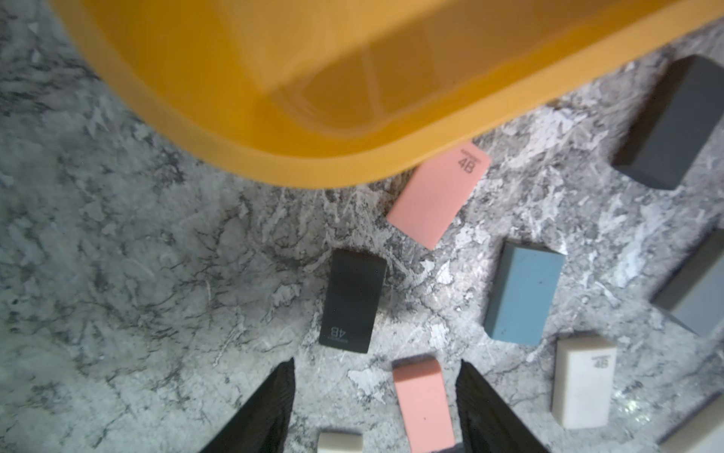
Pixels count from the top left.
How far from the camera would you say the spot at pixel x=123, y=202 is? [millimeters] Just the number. 116
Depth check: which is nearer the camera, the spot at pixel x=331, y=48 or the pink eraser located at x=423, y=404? spot at pixel x=331, y=48
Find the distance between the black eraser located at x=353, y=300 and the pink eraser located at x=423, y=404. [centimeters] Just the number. 6.4
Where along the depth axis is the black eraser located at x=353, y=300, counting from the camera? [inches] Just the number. 4.6
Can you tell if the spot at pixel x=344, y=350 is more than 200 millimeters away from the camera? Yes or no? No.
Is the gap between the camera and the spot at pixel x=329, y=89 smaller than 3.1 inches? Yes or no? No.
